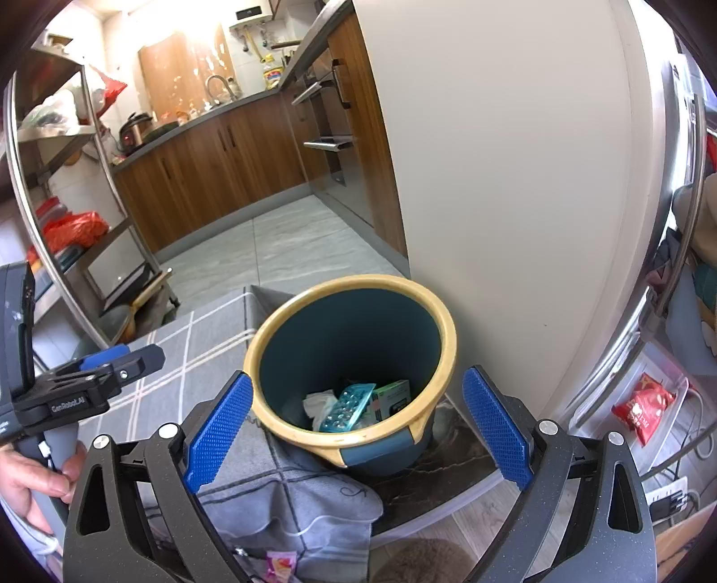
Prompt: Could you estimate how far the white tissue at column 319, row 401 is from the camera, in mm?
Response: about 415 millimetres

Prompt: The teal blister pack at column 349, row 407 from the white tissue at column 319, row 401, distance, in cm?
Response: about 6.4 centimetres

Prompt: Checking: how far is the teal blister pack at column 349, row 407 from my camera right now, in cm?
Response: about 37.6 centimetres

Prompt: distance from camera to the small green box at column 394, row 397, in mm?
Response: about 428 millimetres

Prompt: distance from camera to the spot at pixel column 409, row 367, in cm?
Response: about 45.2 centimetres

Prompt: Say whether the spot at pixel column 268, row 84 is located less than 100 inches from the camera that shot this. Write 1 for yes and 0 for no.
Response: 1

